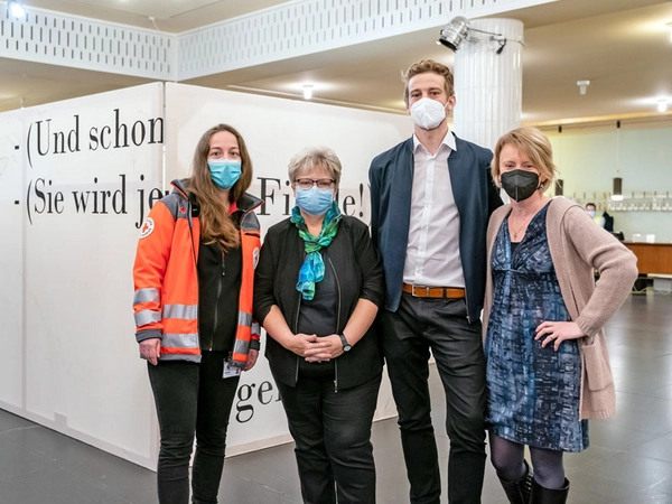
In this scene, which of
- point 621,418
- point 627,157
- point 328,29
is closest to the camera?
point 621,418

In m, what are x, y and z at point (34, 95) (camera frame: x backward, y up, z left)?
(-11.74, 2.52, 4.86)

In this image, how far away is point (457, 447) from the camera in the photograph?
2486mm

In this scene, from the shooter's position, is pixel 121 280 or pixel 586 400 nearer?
pixel 586 400

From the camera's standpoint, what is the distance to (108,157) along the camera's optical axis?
3756 mm

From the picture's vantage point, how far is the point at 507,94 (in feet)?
19.5

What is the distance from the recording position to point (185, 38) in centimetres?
894

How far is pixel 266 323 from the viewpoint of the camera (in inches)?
96.7

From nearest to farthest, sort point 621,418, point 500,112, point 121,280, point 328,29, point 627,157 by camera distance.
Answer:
point 121,280, point 621,418, point 500,112, point 328,29, point 627,157

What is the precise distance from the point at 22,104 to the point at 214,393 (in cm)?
1164

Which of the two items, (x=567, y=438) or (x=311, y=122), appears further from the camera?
(x=311, y=122)

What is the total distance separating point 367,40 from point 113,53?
3186 mm

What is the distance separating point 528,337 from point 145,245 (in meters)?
1.28

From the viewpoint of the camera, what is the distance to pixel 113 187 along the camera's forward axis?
12.3 feet

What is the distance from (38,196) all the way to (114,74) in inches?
182

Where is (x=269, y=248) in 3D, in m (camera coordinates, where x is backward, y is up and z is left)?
(-2.50, 0.01, 0.23)

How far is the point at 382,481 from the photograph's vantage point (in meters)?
3.47

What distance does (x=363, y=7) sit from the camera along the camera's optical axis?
711 centimetres

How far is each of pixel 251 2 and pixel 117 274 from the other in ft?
15.6

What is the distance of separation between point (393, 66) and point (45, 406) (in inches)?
244

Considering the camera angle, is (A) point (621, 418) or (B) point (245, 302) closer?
(B) point (245, 302)

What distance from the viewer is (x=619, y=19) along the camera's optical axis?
7016mm

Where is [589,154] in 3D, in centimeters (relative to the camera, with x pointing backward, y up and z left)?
(-1638, 220, -570)
